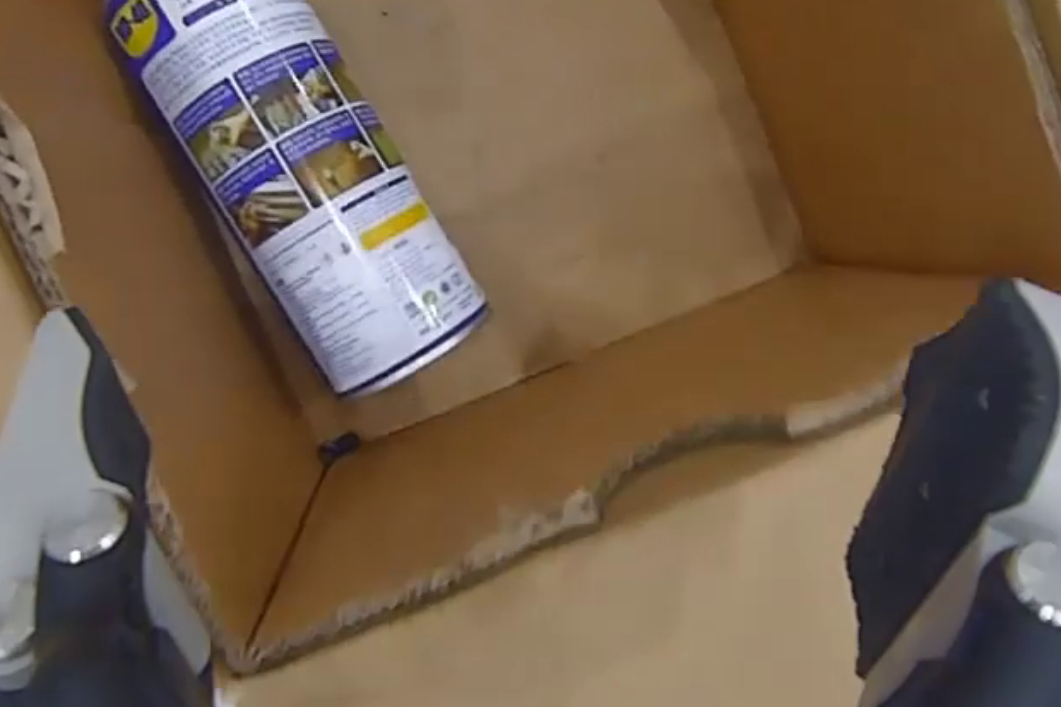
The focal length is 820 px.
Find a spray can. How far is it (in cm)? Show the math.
Location: (214, 24)
Opposite edges: (193, 165), (347, 68)
Size in pixels = sqrt((347 - 193)^2 + (165 - 68)^2) = 182 px
True size ≈ 5.8 cm
Depth = focal length * true size / size in pixels = 820 * 5.8 / 182 = 26.1 cm
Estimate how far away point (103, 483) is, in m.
0.09
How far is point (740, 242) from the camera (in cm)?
33.6
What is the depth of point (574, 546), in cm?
18.0
